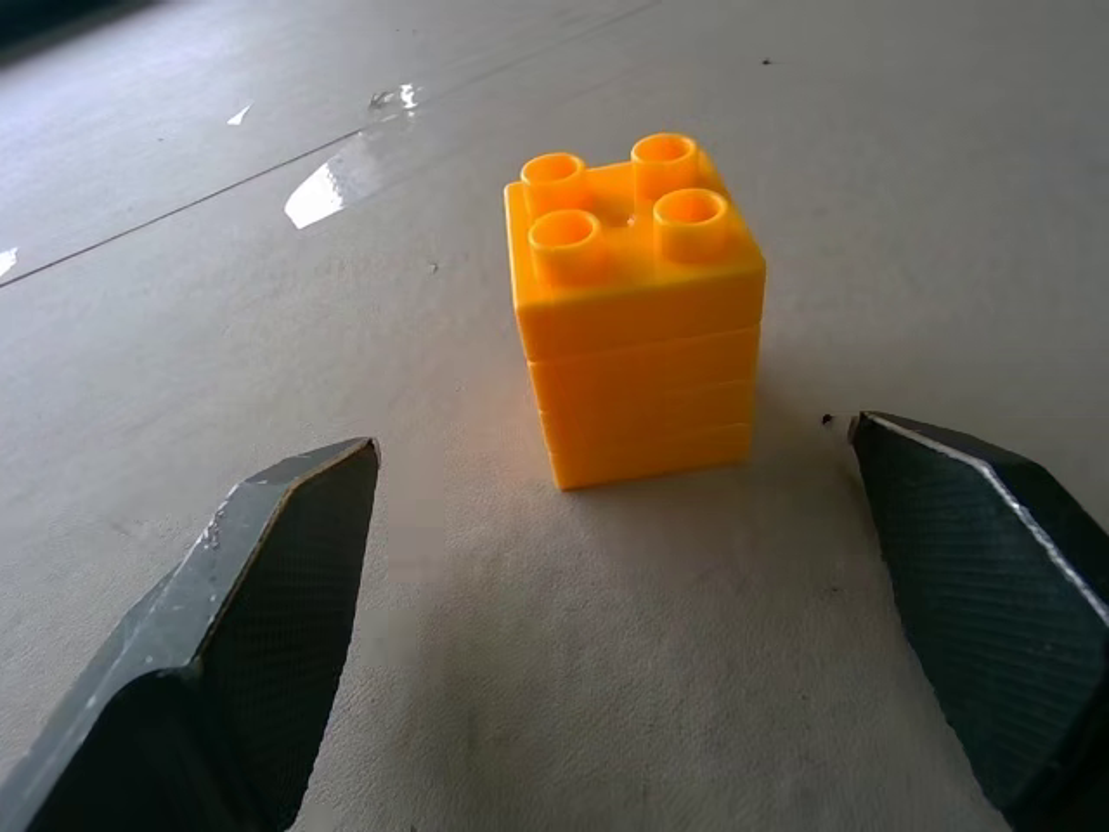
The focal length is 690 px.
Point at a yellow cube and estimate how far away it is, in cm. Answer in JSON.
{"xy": [638, 312], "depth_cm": 8.8}
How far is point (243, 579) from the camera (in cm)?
6.2
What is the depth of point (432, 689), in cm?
9.5
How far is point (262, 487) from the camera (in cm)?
7.3
